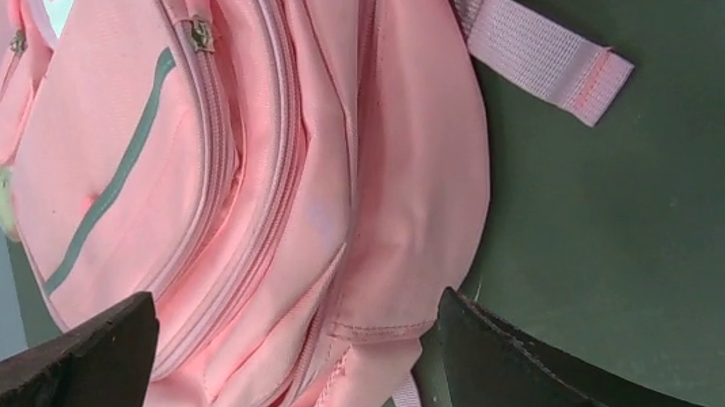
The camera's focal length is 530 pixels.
Measured from the fingertips, the bag @ x=228, y=98 is ten centimetres away.
Measured from the fingertips, the strap @ x=543, y=57 is fourteen centimetres away.
